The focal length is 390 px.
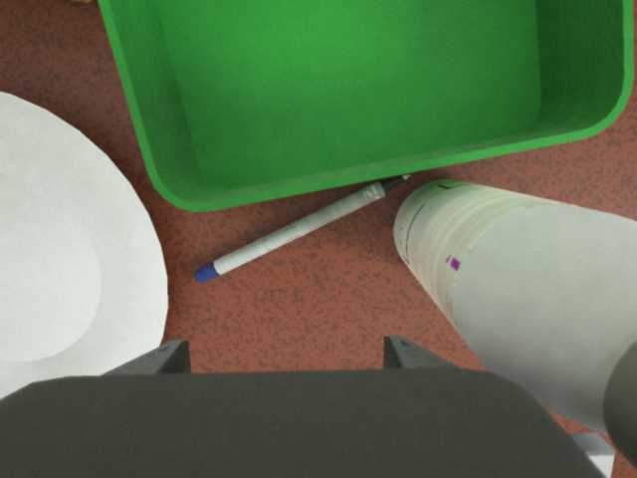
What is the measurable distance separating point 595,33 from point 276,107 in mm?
118

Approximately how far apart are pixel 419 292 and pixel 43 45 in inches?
7.90

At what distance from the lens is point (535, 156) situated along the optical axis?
17.6 cm

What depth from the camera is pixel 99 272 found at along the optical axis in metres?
0.184

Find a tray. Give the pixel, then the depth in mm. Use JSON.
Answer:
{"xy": [357, 87], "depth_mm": 167}

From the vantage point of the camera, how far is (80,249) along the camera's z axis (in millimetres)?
182

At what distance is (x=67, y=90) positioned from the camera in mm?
170

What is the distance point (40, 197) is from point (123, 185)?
0.046m

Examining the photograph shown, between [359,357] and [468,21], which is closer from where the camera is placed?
[468,21]

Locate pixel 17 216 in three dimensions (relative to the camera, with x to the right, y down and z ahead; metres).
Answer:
(-0.138, -0.010, 0.179)

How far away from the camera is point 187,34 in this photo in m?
0.162

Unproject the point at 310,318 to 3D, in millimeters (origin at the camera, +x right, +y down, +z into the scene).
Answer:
(-4, 39, 194)

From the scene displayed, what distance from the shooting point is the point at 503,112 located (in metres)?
0.169

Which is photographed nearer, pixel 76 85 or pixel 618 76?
pixel 618 76

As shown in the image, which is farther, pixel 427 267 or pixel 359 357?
pixel 359 357

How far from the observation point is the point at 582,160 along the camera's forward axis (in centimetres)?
17.6

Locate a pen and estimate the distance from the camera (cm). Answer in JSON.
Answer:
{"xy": [297, 229], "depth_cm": 17.6}

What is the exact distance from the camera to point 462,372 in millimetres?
67

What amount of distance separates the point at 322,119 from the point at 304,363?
12.0cm

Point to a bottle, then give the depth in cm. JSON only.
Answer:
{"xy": [534, 295], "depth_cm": 7.6}
